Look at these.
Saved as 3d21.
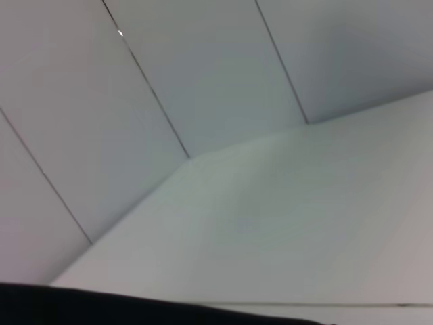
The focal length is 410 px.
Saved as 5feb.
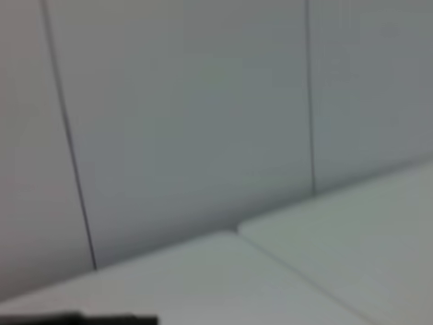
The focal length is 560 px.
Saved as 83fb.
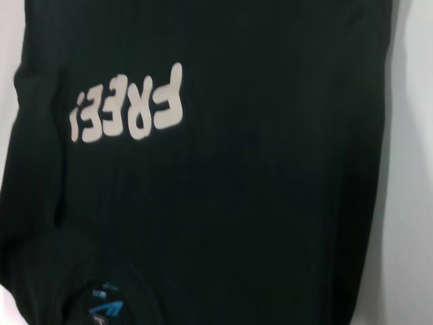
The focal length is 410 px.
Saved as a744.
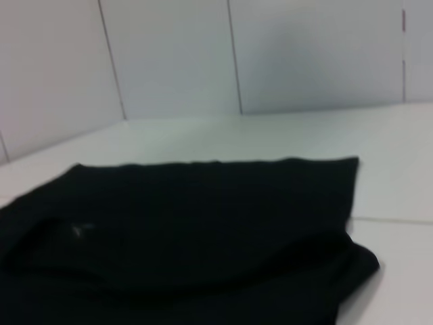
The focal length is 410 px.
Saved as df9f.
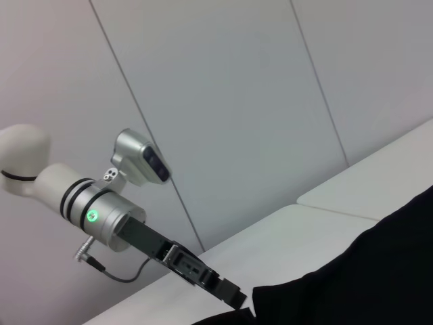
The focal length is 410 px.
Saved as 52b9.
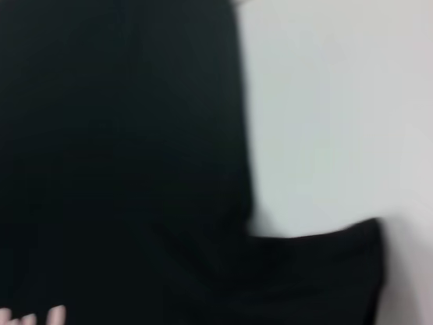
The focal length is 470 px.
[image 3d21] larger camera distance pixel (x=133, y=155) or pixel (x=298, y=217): Pixel (x=133, y=155).
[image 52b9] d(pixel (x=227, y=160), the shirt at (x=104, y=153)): 13.8cm.
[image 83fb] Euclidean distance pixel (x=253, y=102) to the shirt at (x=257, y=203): 6.2cm.
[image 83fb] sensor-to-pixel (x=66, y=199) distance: 40.9cm.
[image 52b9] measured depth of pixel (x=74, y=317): 36.8cm.
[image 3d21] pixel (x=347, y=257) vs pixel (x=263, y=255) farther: Pixel (x=263, y=255).
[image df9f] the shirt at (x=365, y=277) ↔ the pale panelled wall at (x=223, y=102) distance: 45.8cm.
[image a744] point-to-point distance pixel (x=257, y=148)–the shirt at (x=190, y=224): 31.6cm.
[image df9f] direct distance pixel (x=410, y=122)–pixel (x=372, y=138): 10.8cm.
